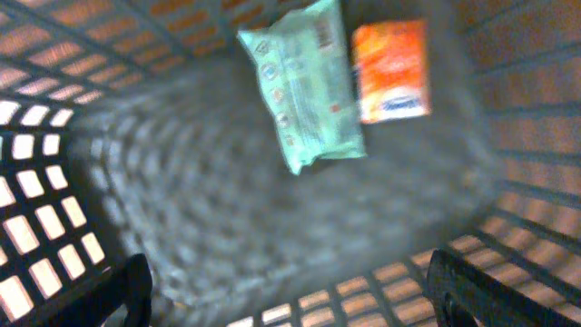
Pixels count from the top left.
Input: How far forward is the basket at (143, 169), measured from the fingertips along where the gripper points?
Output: 16.8 cm
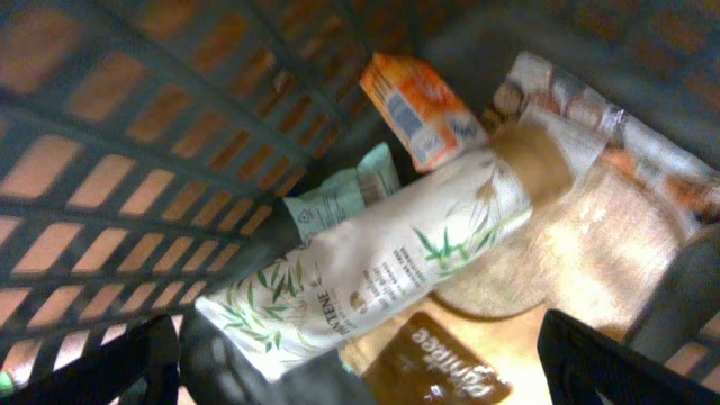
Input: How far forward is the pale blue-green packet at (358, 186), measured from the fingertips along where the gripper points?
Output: 14.9 cm
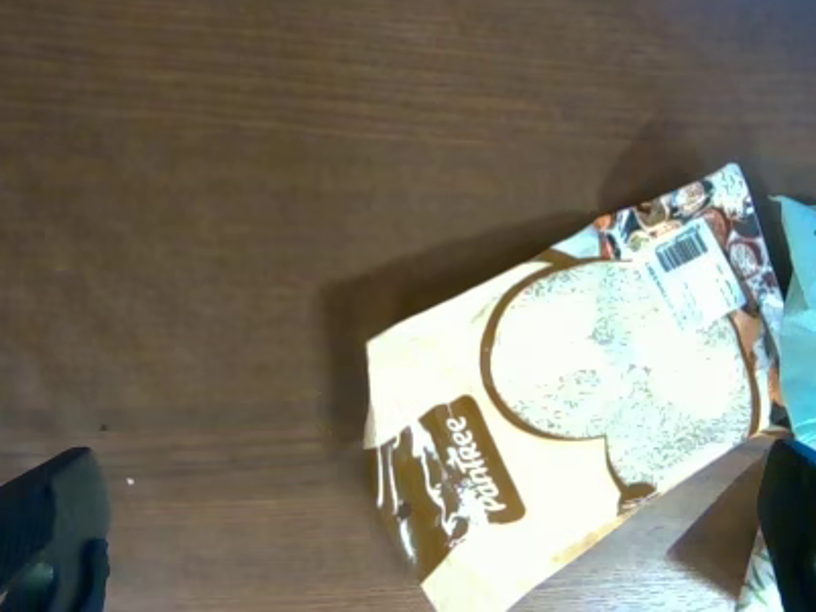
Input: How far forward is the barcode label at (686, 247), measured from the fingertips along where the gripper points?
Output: 22.8 cm
